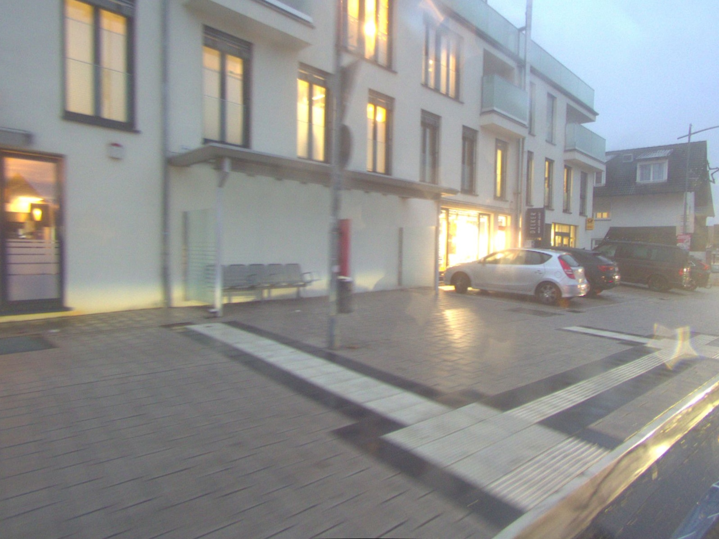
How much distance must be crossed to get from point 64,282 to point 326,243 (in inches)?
238

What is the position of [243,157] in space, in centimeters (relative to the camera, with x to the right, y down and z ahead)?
(-215, -200, 834)

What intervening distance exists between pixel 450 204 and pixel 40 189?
39.8 feet

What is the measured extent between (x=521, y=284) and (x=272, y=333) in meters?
8.22

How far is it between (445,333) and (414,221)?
7883 mm

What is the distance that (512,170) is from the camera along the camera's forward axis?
19.2 m

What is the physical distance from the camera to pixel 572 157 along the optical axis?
23.5m

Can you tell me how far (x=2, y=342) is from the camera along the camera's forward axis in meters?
5.96

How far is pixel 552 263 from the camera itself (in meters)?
12.0

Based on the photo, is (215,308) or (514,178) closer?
(215,308)

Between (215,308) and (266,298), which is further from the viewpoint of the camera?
(266,298)

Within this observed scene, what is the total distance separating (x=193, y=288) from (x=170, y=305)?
0.56 m

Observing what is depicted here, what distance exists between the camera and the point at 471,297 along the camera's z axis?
1240 centimetres

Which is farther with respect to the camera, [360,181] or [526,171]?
[526,171]

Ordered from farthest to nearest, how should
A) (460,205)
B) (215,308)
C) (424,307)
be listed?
(460,205) > (424,307) > (215,308)

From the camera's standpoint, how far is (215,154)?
8100 millimetres

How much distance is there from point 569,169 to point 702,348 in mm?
19577

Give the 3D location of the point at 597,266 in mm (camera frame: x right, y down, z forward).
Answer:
(7532, -105, 13927)

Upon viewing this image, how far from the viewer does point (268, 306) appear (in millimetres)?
9695

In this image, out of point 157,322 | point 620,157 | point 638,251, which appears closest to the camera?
point 157,322

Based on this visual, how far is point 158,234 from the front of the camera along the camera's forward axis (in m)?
9.01

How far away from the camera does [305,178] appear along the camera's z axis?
9.60 meters

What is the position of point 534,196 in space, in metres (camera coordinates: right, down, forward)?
(8.26, -3.34, 20.88)
